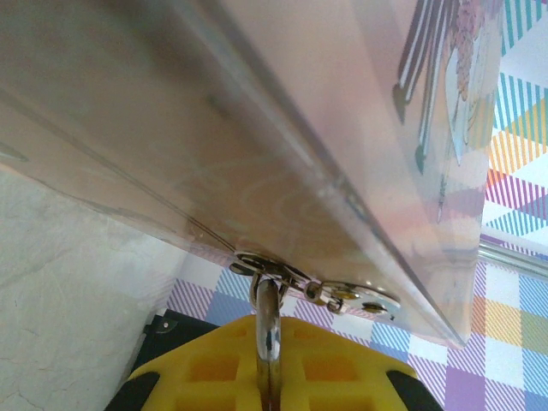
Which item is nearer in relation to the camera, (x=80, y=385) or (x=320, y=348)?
(x=320, y=348)

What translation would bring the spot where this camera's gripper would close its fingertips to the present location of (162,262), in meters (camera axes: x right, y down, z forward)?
(-0.155, 0.046, 0.393)

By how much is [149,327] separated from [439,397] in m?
0.60

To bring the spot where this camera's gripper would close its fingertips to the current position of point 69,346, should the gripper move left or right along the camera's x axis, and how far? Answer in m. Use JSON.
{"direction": "left", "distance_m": 0.161}

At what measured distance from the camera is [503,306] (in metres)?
0.79

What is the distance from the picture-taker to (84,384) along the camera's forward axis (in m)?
0.33

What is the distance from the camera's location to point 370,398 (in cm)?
5.6

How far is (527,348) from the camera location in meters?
0.76

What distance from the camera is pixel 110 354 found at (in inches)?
14.96

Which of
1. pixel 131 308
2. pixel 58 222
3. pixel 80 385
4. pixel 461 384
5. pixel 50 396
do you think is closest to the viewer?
pixel 58 222

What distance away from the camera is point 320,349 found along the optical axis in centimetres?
7.0

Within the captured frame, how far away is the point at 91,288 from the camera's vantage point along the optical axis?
0.892 ft

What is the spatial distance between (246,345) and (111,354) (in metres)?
0.39

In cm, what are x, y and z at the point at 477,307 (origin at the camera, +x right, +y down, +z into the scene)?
(48.9, 23.7, 78.1)

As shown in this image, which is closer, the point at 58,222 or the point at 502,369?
the point at 58,222

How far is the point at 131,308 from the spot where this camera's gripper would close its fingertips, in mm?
369

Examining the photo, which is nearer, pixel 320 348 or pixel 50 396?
pixel 320 348

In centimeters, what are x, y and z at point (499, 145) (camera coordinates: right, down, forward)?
(38.2, -10.2, 55.2)

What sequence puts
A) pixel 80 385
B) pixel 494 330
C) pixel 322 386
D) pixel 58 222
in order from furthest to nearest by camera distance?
pixel 494 330, pixel 80 385, pixel 58 222, pixel 322 386

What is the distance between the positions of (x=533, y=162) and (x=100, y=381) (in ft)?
2.36

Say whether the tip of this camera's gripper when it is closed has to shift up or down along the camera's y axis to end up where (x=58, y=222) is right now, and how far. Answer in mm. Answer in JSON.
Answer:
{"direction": "up", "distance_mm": 26}

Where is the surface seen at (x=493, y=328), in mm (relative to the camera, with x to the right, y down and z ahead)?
(518, 281, 767)

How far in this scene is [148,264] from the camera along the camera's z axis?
0.42m

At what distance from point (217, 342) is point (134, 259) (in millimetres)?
318

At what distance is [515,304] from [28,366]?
3.140ft

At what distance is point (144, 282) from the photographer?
1.397ft

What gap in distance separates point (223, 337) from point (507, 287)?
96.2 centimetres
